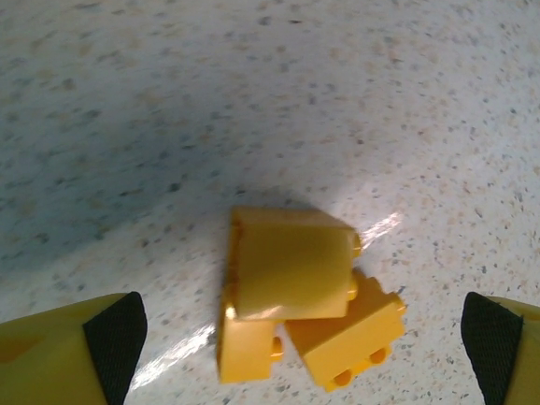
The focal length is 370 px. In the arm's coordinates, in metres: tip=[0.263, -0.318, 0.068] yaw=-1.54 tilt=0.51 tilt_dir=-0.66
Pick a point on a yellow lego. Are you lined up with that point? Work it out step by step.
Yellow lego: at (337, 348)
Where the gripper would land: (278, 280)
Error right in the image: about 0.021 m
Error up in the image: about -0.028 m
Image right, in the arm's axes = (cos(yaw), sin(yaw)) = (cos(-1.54), sin(-1.54)) = (0.031, -1.000)
Image up, in the arm's axes = (-sin(yaw), cos(yaw)) = (1.000, 0.031)
Move = error right * image right + error up * image up = 0.021 * (0.031, -1.000) + (-0.028) * (1.000, 0.031) = (-0.027, -0.022) m
Target = tip + move = (0.263, -0.318) + (-0.027, -0.022) = (0.236, -0.340) m
Distance to move = sqrt((-0.027)^2 + (-0.022)^2) = 0.035 m
Lined up (within 0.02 m)? 0.035 >= 0.02, so no
